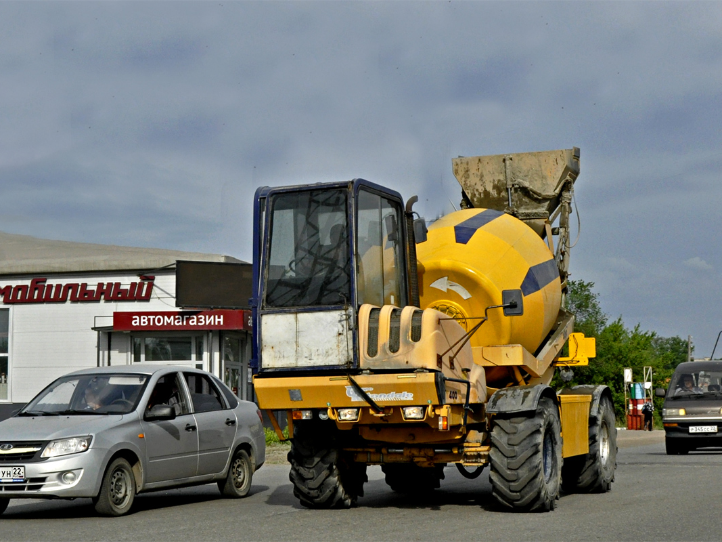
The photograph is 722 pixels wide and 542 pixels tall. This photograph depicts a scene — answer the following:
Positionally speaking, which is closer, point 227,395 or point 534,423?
point 534,423

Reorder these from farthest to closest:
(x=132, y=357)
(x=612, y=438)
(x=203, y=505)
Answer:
(x=132, y=357) → (x=612, y=438) → (x=203, y=505)

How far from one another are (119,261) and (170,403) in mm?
21080

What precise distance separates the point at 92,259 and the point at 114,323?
2.64 m

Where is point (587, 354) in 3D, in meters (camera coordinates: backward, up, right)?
(-13.73, -1.17, 3.16)

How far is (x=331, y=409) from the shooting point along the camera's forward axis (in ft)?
32.3

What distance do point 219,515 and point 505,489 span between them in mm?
3068

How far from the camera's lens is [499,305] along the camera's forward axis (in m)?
11.2

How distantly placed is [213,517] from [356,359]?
7.90 feet

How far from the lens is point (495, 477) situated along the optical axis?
10.1 meters

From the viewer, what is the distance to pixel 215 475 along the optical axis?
1218cm

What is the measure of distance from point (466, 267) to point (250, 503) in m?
3.93

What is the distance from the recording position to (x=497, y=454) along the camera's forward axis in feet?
33.2

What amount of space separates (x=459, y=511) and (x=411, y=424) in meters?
1.36

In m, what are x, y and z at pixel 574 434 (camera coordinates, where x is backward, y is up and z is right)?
(-12.25, -2.04, 2.66)

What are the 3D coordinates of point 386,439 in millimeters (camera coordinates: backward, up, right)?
(-10403, -1783, 273)

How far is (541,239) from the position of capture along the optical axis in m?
13.2

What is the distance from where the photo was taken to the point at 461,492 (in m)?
13.2

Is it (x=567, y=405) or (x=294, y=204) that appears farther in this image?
(x=567, y=405)

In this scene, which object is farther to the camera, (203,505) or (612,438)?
(612,438)

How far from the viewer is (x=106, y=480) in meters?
10.2

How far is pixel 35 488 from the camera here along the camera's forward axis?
32.4 feet

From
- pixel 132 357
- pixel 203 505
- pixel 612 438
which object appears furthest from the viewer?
pixel 132 357
